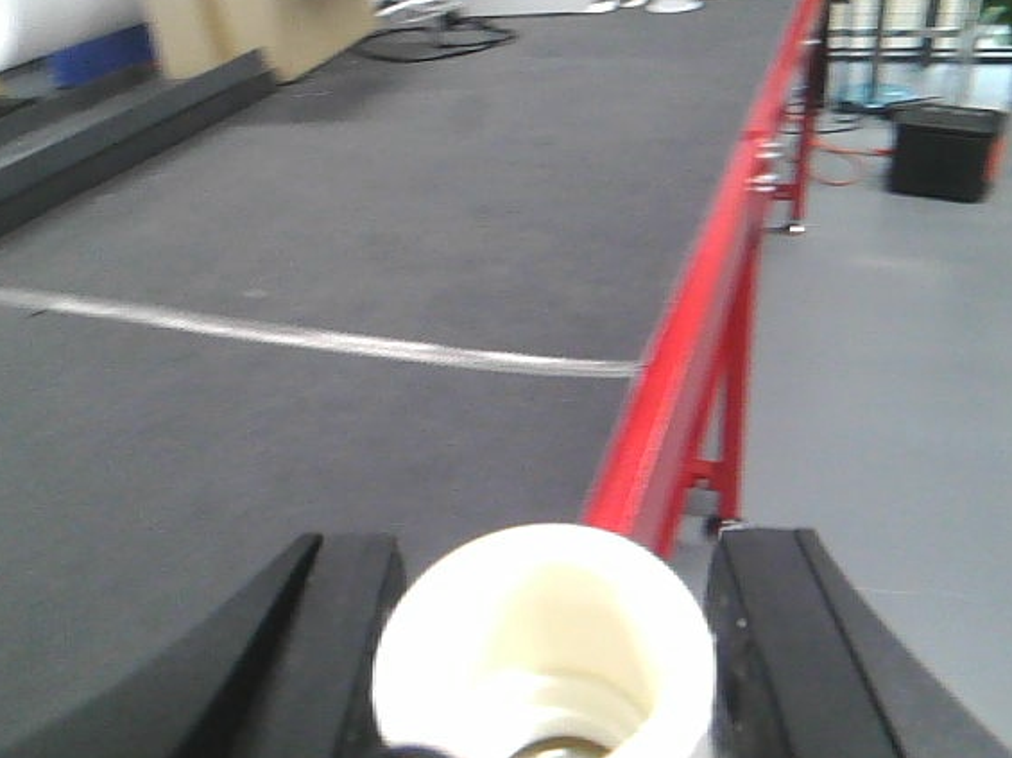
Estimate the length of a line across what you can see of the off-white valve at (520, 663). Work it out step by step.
Physical size ≈ 4.0 cm
Edges: (375, 663), (715, 663)
Apparent size = 715 − 375 = 340 px
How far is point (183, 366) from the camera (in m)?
0.76
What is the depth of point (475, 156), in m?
1.12
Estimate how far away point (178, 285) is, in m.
0.88
